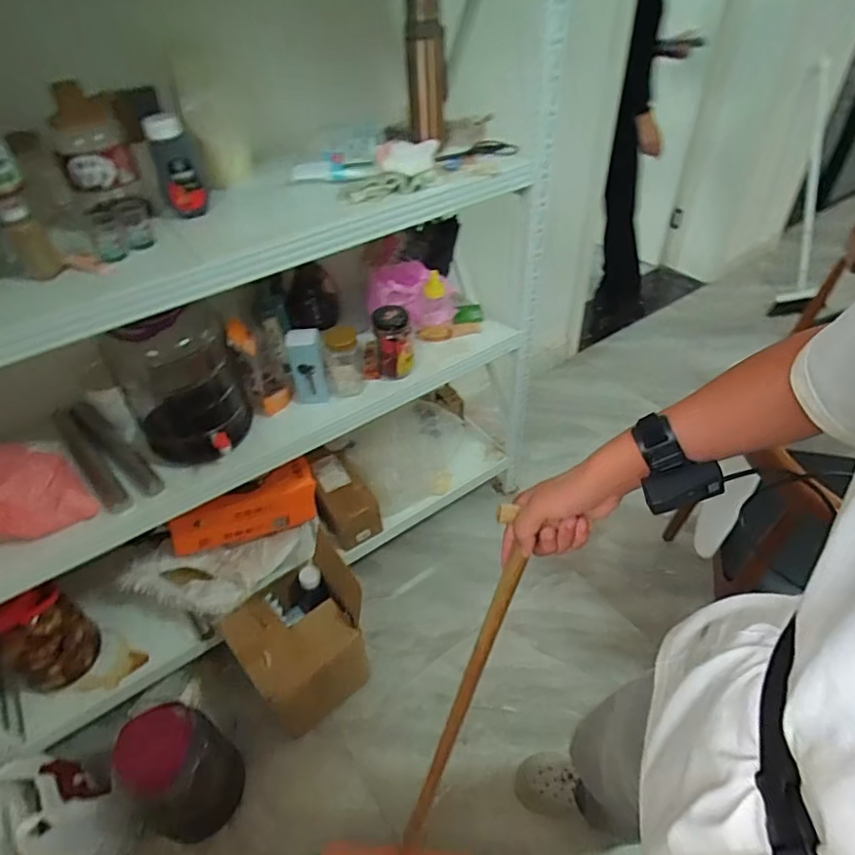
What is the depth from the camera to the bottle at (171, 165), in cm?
88.9
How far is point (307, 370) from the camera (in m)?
1.163
